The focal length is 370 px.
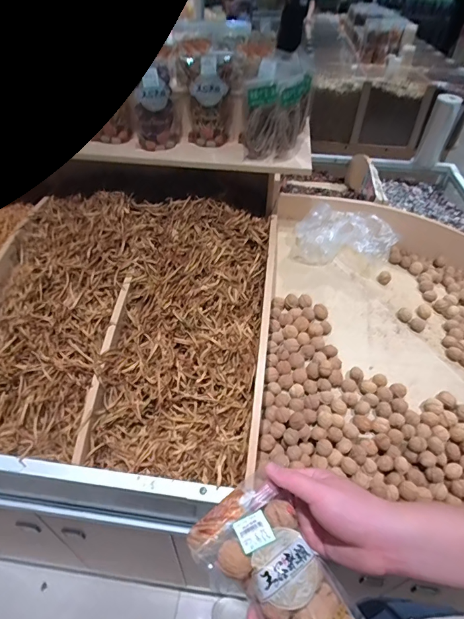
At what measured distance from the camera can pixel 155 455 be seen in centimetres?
67.2

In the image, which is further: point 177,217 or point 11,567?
point 11,567

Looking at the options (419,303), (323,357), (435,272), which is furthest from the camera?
(435,272)

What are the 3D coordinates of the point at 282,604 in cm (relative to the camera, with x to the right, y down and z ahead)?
(4.4, 25.8, 32.6)

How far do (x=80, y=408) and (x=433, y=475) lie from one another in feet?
2.184

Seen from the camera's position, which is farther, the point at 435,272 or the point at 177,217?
the point at 435,272

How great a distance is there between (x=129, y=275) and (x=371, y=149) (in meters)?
2.085

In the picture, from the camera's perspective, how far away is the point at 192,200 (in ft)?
2.877

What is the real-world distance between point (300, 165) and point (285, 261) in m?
0.242

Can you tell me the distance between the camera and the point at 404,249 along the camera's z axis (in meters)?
1.035

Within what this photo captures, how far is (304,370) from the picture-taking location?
0.777m

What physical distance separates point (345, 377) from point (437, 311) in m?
0.338

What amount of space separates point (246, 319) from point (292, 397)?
0.613ft

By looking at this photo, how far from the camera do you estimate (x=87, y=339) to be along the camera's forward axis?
720 millimetres

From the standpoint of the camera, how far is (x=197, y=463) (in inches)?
26.22

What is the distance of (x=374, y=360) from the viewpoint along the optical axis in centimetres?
81.0

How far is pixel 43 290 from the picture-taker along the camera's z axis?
2.433 feet

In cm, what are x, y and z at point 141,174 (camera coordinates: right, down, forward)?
(-22.7, -34.0, 93.6)

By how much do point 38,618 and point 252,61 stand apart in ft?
5.186

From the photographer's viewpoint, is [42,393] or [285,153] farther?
[285,153]

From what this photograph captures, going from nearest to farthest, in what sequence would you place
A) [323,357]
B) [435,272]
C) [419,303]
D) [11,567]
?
[323,357], [419,303], [435,272], [11,567]

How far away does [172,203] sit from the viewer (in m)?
0.892

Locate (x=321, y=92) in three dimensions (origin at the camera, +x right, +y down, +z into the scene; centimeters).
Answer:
(50.5, -122.0, 209.7)
